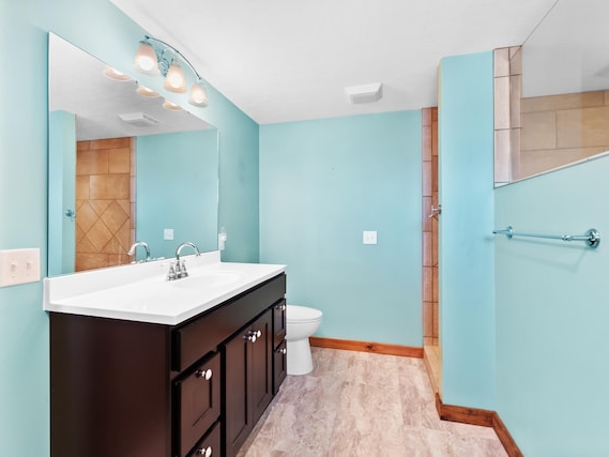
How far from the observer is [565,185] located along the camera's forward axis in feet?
3.90

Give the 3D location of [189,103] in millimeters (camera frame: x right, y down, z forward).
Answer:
(-739, -806, 1962)

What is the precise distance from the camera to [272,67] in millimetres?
2028

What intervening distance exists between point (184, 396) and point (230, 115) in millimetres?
2102

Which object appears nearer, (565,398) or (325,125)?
(565,398)

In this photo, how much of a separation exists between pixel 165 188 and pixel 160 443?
132 centimetres

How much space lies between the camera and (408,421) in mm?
1883

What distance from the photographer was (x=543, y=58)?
4.95ft

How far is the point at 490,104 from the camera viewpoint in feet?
6.11

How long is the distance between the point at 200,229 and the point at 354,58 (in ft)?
4.90

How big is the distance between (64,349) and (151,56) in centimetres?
137

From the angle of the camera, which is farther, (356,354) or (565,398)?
(356,354)

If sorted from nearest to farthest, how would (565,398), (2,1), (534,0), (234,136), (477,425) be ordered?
(2,1), (565,398), (534,0), (477,425), (234,136)

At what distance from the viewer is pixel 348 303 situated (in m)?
2.91

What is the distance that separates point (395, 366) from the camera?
259cm

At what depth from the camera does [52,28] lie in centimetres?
113

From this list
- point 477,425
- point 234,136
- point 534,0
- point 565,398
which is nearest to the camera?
point 565,398

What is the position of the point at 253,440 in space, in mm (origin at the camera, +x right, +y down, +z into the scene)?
(-283, 1155, 1677)

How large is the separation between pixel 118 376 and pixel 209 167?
1487mm

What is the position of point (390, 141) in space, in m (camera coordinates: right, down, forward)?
(0.77, -0.79, 2.82)

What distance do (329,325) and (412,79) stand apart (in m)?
2.18

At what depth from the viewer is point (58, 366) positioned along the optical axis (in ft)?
3.69

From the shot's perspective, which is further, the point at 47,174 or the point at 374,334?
the point at 374,334
